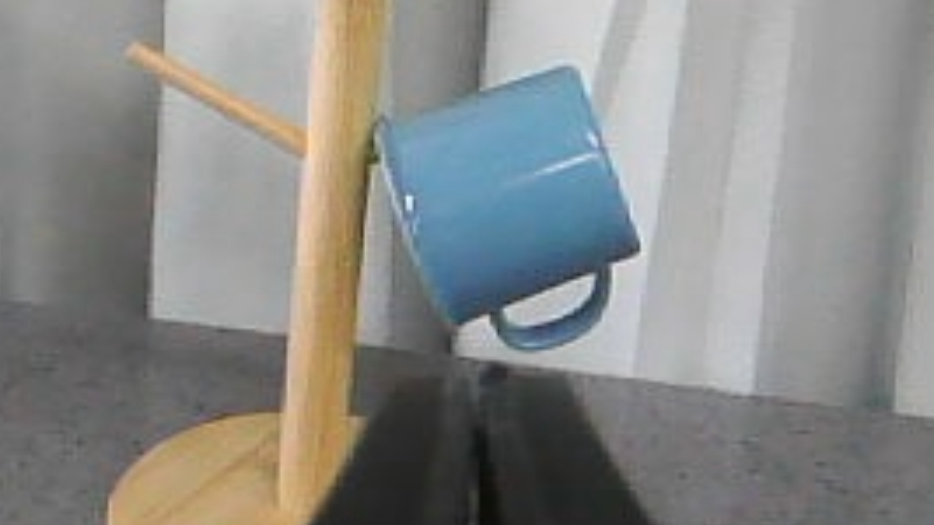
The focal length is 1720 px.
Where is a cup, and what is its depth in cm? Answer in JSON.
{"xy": [505, 194], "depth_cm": 52.3}
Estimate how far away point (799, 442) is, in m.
0.677
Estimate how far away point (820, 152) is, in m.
0.694
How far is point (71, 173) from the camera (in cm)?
74.7
